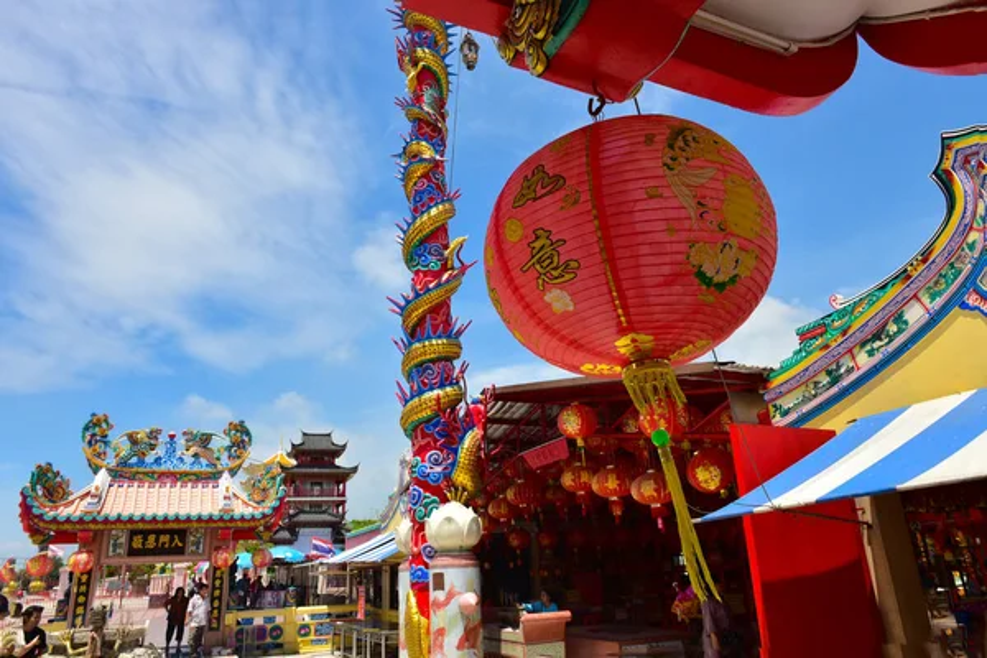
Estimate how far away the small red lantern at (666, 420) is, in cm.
286.9
